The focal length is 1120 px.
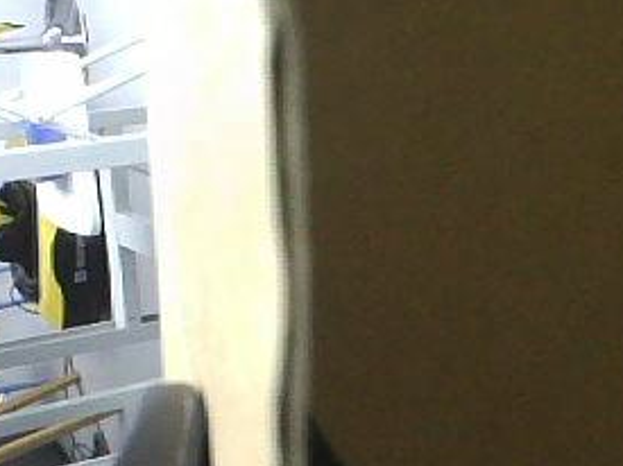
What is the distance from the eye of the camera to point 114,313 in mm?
2908

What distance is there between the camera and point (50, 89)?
2659 mm

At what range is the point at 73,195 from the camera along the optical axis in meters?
2.776

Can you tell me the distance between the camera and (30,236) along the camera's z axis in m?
3.600

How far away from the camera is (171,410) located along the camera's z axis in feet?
0.354
